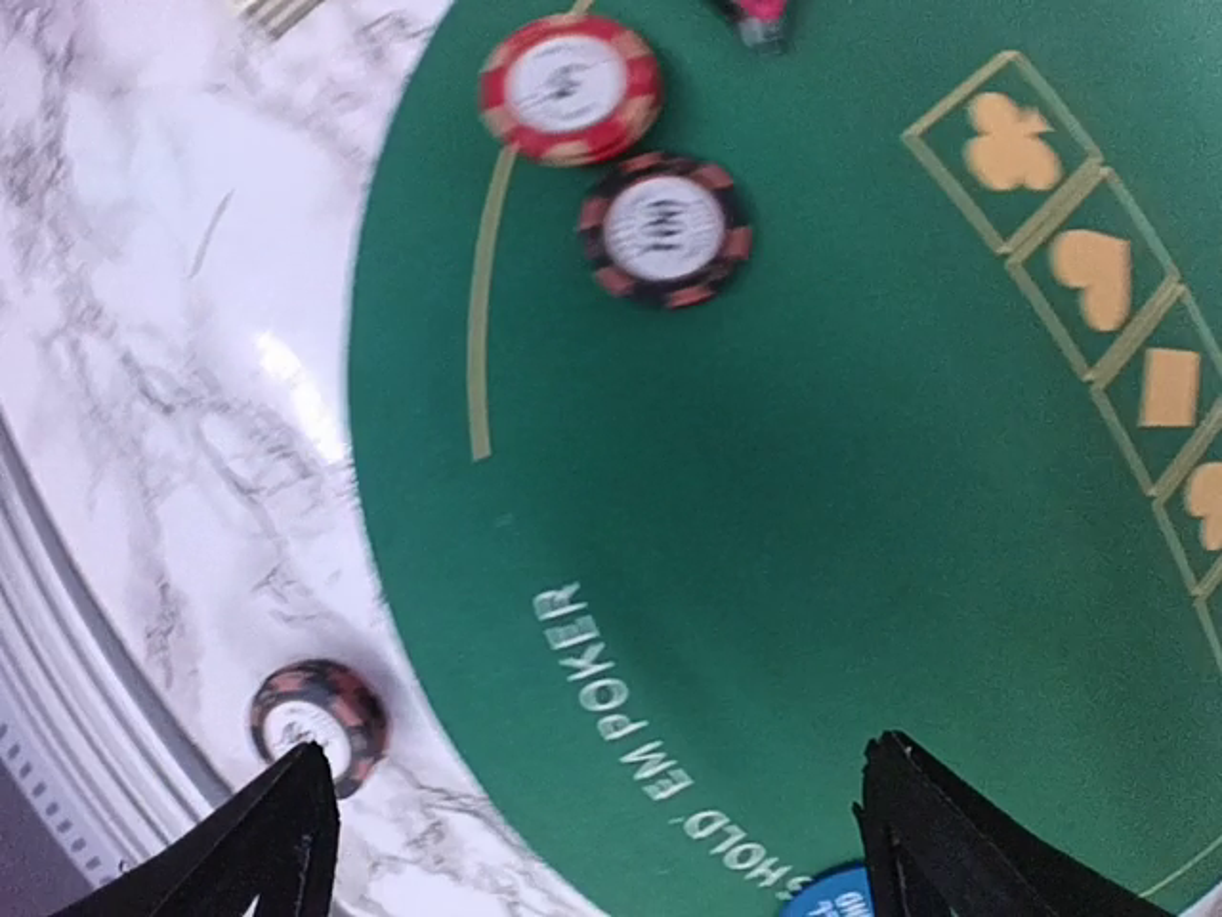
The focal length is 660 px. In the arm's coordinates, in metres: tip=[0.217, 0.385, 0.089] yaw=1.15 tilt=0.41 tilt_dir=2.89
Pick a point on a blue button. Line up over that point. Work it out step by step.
Blue button: pixel (837, 893)
Going straight down, the gripper lands at: (621, 636)
Gap right in the image: about 0.068 m
Gap up in the image: about -0.091 m
Image right, in the arm's axes = (cos(yaw), sin(yaw)) = (cos(1.15), sin(1.15)) = (0.408, 0.913)
Image up, in the arm's axes = (-sin(yaw), cos(yaw)) = (-0.913, 0.408)
Move = gap right * image right + gap up * image up = 0.068 * (0.408, 0.913) + (-0.091) * (-0.913, 0.408) = (0.111, 0.025) m
Target = tip + move = (0.217, 0.385) + (0.111, 0.025) = (0.328, 0.410) m
Length of the move = sqrt(0.111^2 + 0.025^2) = 0.114 m
Lined up already (within 0.02 m)? 0.114 >= 0.02, so no
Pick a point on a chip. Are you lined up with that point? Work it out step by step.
Chip: pixel (663, 228)
Going straight down, the gripper lands at: (621, 636)
Gap right in the image: about 0.012 m
Gap up in the image: about 0.102 m
Image right, in the arm's axes = (cos(yaw), sin(yaw)) = (cos(1.15), sin(1.15)) = (0.408, 0.913)
Image up, in the arm's axes = (-sin(yaw), cos(yaw)) = (-0.913, 0.408)
Move = gap right * image right + gap up * image up = 0.012 * (0.408, 0.913) + 0.102 * (-0.913, 0.408) = (-0.088, 0.053) m
Target = tip + move = (0.217, 0.385) + (-0.088, 0.053) = (0.129, 0.438) m
Length of the move = sqrt((-0.088)^2 + 0.053^2) = 0.103 m
Lined up (within 0.02 m)? 0.103 >= 0.02, so no
